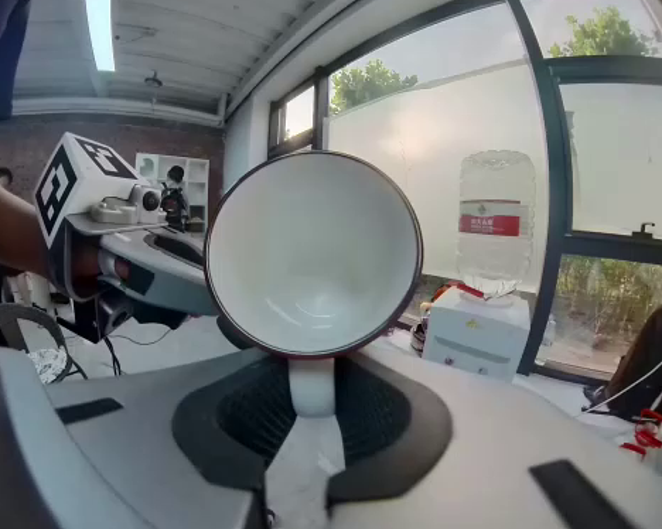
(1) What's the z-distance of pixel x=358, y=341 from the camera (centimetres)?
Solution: 7.8 centimetres.
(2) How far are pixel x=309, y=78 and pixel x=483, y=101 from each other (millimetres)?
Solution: 1737 millimetres.
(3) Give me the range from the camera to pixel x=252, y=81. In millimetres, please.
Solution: 1830 millimetres.
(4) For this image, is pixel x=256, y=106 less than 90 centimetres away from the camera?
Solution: No.
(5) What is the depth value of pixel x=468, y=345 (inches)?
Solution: 23.2 inches.
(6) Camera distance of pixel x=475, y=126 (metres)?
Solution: 0.923 metres.
